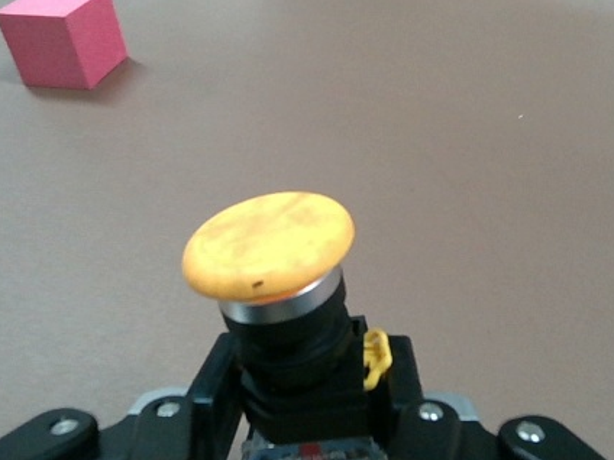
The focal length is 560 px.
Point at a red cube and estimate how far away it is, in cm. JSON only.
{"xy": [62, 33], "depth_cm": 39.9}
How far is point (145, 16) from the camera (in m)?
0.540
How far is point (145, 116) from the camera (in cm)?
39.4
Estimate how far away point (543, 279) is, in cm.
26.4
